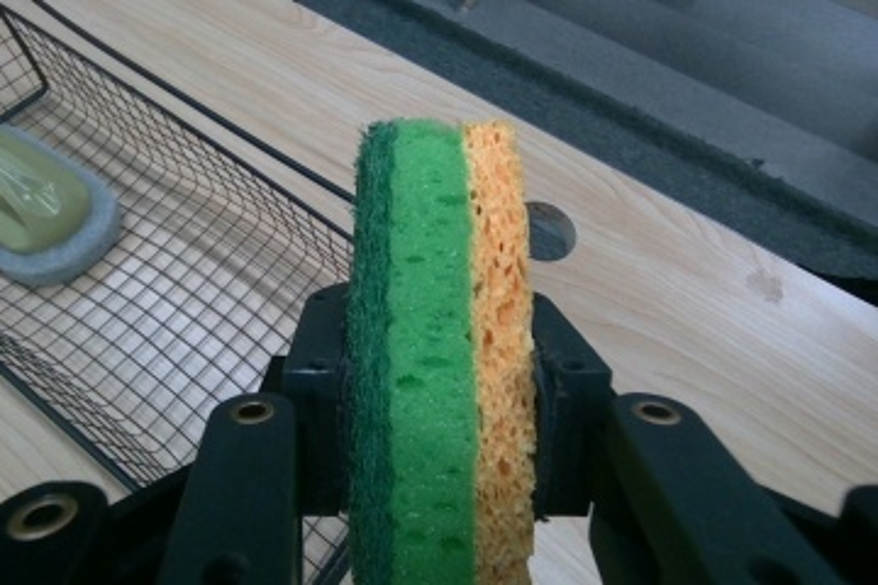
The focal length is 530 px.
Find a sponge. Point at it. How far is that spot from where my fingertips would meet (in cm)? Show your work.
Where the fingertips would meet: at (421, 332), depth ≈ 11.2 cm
Sponge: at (440, 298), depth ≈ 7.6 cm
Ahead = object depth - fingertip depth = 7.6 - 11.2 = -3.6 cm
Right of the fingertips ≈ 0.0 cm
Down from the fingertips ≈ -0.8 cm
Distance = √(ahead² + right² + down²) = √((-3.6)² + 0.0² + (-0.8)²) = 3.7 cm
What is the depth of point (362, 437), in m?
0.076
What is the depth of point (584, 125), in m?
1.231
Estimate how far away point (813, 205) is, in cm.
115.1
